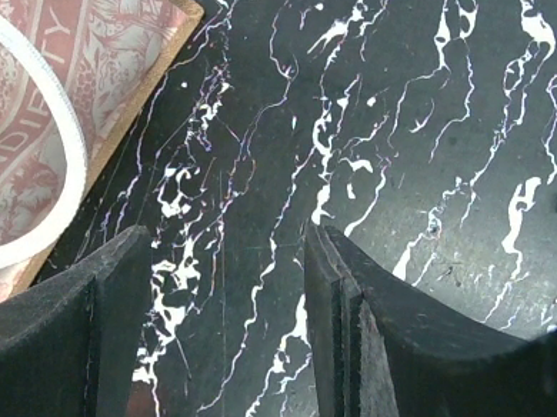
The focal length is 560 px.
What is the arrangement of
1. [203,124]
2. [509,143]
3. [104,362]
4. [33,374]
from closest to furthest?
[33,374] → [104,362] → [509,143] → [203,124]

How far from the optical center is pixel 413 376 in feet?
0.210

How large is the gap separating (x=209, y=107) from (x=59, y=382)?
0.391 m

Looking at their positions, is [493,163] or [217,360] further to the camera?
[217,360]

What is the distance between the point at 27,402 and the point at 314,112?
37.5 centimetres

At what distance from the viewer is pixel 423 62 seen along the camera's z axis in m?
0.402

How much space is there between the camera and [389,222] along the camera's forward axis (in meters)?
0.393

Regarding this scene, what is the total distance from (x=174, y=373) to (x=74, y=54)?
24.0 centimetres

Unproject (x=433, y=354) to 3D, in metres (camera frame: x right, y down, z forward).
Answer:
(0.017, 0.016, 0.064)

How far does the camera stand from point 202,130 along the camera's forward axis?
1.466 feet

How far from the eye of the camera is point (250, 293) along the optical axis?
41.5 cm

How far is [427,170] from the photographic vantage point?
39.1 cm

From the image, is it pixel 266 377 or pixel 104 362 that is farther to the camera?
pixel 266 377

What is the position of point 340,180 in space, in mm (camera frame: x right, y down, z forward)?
(44, -20, 407)

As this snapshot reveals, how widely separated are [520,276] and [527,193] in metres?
0.054

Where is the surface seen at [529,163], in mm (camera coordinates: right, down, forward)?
(164, -30, 372)

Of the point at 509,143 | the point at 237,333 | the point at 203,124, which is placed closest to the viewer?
the point at 509,143

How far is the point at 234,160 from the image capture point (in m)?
0.435

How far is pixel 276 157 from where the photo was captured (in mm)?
425

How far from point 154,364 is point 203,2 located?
0.297 meters

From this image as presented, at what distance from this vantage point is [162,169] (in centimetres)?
45.2

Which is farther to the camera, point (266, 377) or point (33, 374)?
point (266, 377)

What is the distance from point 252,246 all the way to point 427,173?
13.6 centimetres
